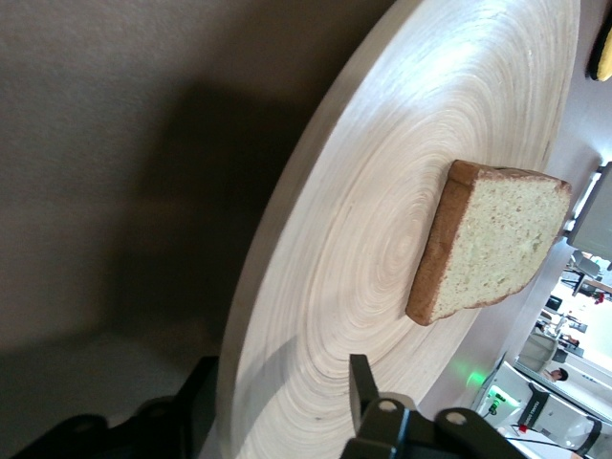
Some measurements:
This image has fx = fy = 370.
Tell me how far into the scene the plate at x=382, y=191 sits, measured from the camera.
About 17.8 cm from the camera.
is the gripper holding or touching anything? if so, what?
The gripper isn't holding anything between its fingers.
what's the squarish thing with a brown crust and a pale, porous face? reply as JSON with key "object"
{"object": "slice of bread"}
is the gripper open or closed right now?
The gripper is open, with its two fingers spread apart.
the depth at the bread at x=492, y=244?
Maybe 26.4 cm.
